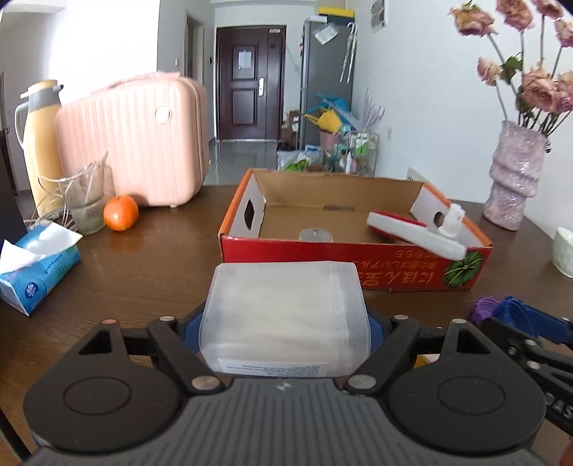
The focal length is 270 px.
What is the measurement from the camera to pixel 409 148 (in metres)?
1.395

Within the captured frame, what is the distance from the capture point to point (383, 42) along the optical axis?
1575mm

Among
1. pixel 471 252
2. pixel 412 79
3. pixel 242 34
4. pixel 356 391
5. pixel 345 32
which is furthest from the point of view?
pixel 242 34

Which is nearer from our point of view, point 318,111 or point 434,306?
point 434,306

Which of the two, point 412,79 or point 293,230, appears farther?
point 412,79

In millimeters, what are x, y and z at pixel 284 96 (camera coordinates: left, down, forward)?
(19, -2411, 4106)

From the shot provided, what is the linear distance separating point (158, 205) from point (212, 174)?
105.97 inches

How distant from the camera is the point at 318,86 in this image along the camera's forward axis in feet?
8.404

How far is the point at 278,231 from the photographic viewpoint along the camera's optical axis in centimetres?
41.2

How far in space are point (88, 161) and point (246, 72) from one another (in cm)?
439.8

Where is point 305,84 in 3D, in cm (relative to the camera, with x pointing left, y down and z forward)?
(-22.0, -167.4, 255.0)

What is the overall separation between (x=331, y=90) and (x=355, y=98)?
0.956 ft

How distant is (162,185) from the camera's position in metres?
0.432

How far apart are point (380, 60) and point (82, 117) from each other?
2.121 meters

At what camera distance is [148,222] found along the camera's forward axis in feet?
1.388

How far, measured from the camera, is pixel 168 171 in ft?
1.377

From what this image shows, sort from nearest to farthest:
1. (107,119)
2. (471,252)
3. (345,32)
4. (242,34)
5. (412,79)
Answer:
(471,252) < (107,119) < (412,79) < (345,32) < (242,34)

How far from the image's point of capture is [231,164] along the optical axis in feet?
10.904

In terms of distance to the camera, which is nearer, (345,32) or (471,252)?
(471,252)

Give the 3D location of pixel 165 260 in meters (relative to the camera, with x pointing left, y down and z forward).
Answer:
(0.162, 0.028, 0.337)

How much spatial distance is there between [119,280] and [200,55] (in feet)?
13.349

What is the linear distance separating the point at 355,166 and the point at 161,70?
83.86 inches

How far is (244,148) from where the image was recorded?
13.093 ft
